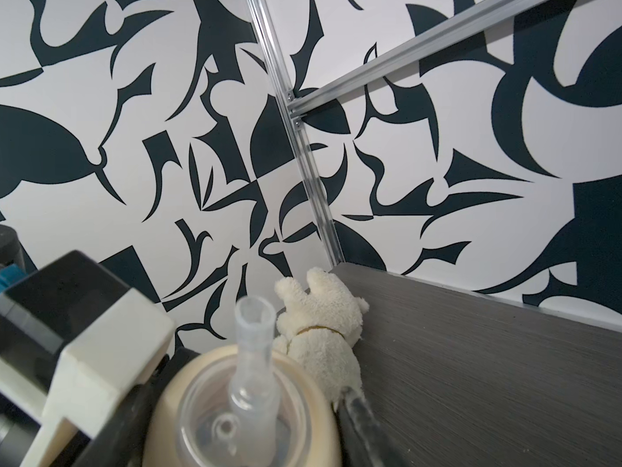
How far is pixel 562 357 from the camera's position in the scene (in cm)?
44.6

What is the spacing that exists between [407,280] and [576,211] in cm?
28.5

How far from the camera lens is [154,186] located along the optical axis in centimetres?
57.6

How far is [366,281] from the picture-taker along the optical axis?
72.7cm

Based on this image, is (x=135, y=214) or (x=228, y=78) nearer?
(x=135, y=214)

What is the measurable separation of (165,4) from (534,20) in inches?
23.92

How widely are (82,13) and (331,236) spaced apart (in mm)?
713

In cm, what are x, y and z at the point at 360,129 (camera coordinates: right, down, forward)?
(9.8, -20.4, 65.3)

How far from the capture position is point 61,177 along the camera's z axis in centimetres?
47.3

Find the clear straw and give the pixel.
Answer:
[254,345]

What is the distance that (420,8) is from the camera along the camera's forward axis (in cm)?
47.5

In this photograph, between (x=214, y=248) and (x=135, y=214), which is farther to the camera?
(x=214, y=248)

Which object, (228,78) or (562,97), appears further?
(228,78)

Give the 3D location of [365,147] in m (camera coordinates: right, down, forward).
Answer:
(0.109, -0.171, 0.664)

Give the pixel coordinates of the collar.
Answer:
(165,422)

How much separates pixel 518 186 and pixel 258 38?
0.59 meters

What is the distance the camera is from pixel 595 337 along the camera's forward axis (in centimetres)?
46.2

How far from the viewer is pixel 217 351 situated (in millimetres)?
92

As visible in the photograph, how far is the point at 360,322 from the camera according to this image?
1.766ft
